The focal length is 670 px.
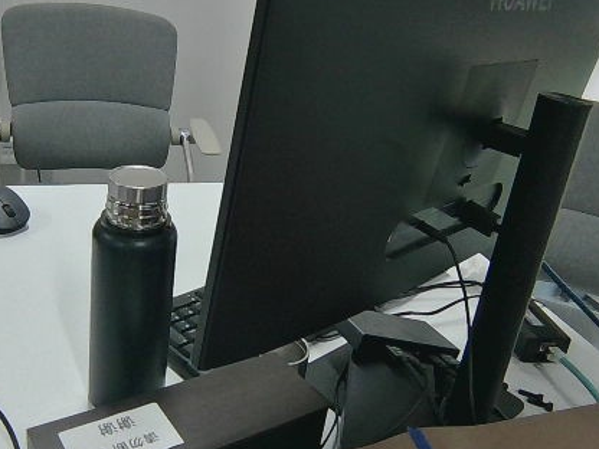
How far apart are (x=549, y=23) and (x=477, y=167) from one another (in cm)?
13.5

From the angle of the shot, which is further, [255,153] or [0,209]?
[0,209]

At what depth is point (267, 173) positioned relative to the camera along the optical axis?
405mm

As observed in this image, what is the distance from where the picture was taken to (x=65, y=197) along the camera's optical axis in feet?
3.188

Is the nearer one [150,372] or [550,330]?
[150,372]

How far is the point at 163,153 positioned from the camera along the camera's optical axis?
181.2cm

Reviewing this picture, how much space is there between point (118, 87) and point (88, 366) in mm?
1250

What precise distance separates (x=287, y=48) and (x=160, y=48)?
58.15 inches

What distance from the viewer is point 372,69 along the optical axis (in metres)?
0.428

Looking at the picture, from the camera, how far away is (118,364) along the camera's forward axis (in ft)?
1.858

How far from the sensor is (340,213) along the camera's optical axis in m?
0.482

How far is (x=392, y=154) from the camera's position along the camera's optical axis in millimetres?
490

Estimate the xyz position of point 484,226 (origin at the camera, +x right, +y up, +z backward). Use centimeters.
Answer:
(17.0, -0.2, -62.0)

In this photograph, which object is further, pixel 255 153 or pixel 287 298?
pixel 287 298

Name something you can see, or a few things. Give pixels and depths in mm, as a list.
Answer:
- bottle (130,288): 537 mm

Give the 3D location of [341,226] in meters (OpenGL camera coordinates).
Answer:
(0.031, -0.002, -0.492)

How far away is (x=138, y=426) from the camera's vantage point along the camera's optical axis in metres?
0.500

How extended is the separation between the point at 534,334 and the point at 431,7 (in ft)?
1.501
